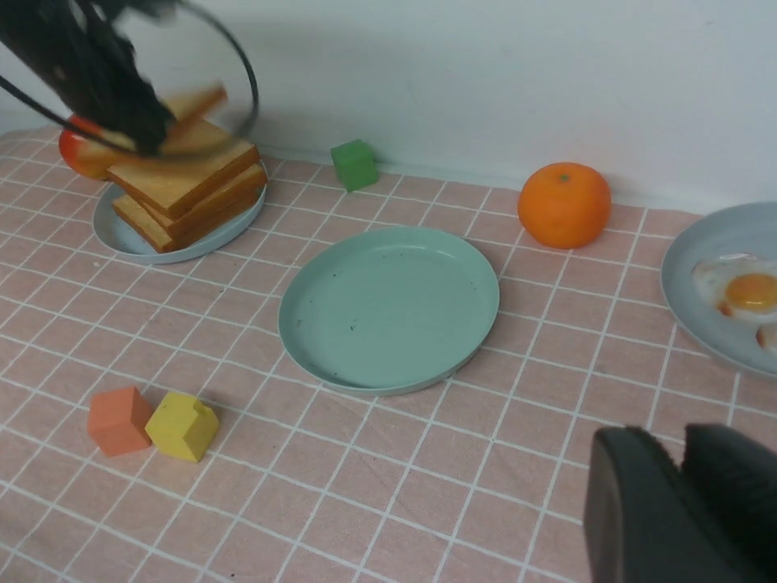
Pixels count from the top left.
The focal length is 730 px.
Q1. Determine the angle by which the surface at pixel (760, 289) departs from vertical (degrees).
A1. 85

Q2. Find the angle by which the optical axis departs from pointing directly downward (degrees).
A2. 46

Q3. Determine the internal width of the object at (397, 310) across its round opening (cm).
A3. 17.5

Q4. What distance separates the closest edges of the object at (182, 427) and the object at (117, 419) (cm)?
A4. 1.3

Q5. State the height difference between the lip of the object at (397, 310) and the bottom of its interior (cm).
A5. 1.3

